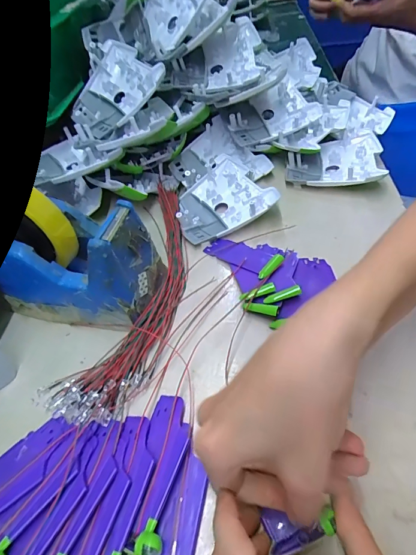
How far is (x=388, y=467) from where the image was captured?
0.705 feet

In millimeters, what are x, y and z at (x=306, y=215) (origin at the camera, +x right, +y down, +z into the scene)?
(107, -67, 372)

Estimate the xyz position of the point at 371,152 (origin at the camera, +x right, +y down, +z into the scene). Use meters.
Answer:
(0.196, -0.149, 0.408)

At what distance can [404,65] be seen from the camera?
68.1 centimetres

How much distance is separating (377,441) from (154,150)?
15.02 inches

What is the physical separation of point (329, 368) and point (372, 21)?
643 millimetres

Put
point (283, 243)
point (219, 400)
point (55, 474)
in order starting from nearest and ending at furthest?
point (219, 400) → point (55, 474) → point (283, 243)

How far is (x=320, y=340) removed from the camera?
0.161 m

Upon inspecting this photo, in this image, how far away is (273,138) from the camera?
1.343 feet

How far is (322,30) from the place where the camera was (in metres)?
0.754

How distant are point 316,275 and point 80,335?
217 mm

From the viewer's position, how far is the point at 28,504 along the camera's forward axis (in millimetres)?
210

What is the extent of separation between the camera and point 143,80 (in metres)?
0.382

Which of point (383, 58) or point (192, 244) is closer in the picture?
point (192, 244)

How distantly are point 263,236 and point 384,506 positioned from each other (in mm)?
237

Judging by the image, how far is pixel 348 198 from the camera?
0.382 metres

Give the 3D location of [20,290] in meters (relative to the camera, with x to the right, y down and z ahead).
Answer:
(-0.163, 0.011, 0.297)

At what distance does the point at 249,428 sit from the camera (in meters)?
0.162

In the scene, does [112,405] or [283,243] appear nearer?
[112,405]

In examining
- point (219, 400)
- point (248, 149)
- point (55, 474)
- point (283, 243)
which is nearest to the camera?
point (219, 400)

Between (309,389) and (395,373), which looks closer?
(309,389)

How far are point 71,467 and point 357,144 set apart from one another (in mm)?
442

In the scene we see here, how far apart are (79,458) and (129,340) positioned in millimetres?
91
